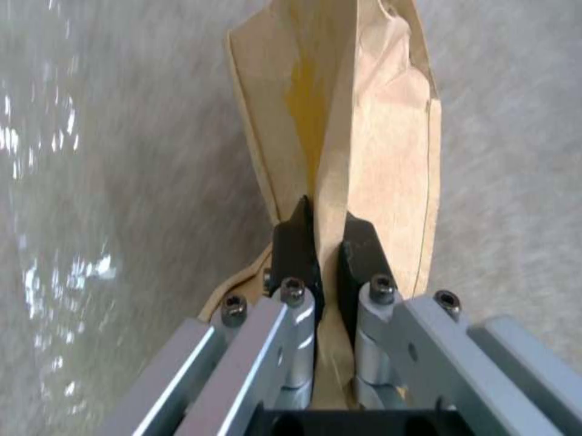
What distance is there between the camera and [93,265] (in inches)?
5.91

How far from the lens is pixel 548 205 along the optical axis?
0.938 feet

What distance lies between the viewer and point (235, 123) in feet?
0.67

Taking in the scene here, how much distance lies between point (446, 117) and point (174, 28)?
244mm

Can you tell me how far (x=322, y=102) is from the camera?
12.8cm

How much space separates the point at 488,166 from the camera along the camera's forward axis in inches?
10.93

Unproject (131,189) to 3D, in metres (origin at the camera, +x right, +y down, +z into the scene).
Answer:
(-0.092, -0.012, 0.168)

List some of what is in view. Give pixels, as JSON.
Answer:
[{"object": "brown paper bag", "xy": [363, 145]}]

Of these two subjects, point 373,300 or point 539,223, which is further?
point 539,223

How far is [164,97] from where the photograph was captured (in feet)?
0.63

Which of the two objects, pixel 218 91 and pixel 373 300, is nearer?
pixel 373 300

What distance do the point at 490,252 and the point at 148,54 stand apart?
0.933ft

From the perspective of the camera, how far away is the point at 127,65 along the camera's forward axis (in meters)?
0.19

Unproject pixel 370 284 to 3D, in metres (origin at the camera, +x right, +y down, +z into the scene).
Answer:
(0.024, 0.016, 0.090)

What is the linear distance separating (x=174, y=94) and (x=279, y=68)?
0.285ft

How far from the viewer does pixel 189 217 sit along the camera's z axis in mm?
174

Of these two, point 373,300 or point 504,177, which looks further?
point 504,177

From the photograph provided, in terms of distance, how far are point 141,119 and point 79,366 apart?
10.9cm
